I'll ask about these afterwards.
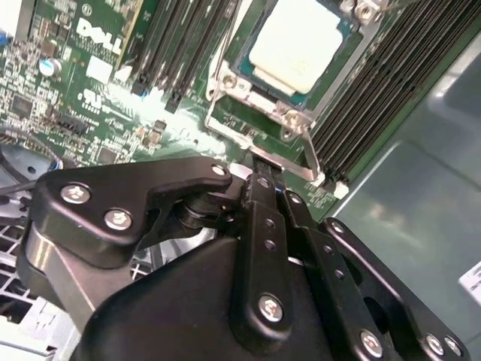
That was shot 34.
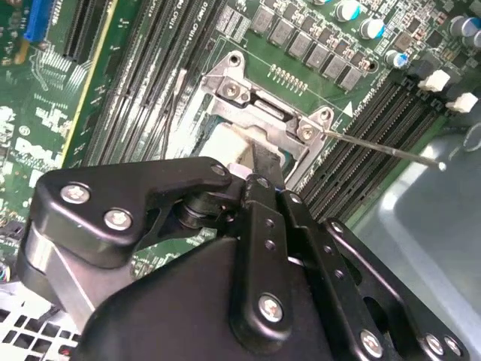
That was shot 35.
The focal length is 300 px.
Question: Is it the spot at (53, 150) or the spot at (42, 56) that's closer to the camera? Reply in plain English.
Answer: In the depth comparison of the spot at (53, 150) and the spot at (42, 56), the closer one is the spot at (42, 56).

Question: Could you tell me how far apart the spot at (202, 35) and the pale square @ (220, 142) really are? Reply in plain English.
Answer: Straight-line distance, the spot at (202, 35) to the pale square @ (220, 142): 5.3 centimetres.

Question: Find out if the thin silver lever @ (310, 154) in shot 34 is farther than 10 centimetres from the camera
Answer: Yes.

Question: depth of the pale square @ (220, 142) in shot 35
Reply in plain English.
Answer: The picture puts the pale square @ (220, 142) in shot 35 at a depth of 16.1 centimetres.

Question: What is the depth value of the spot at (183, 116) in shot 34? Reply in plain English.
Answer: Measured from the camera, the spot at (183, 116) in shot 34 is 19.7 centimetres away.

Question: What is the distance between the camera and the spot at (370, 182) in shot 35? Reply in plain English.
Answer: The spot at (370, 182) in shot 35 is at a depth of 18.3 centimetres.

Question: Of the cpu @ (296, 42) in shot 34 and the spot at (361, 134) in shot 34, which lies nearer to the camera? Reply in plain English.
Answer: Of the cpu @ (296, 42) in shot 34 and the spot at (361, 134) in shot 34, the camera is closer to the cpu @ (296, 42) in shot 34.

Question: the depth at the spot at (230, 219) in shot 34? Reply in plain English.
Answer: From where the picture was taken, the spot at (230, 219) in shot 34 is about 11.9 centimetres away.

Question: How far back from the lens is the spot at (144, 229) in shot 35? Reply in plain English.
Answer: The spot at (144, 229) in shot 35 has a depth from the camera of 7.3 centimetres.

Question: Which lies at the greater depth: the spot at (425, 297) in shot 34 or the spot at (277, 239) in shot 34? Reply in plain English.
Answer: Measured from the camera, the farther of the spot at (425, 297) in shot 34 and the spot at (277, 239) in shot 34 is the spot at (425, 297) in shot 34.

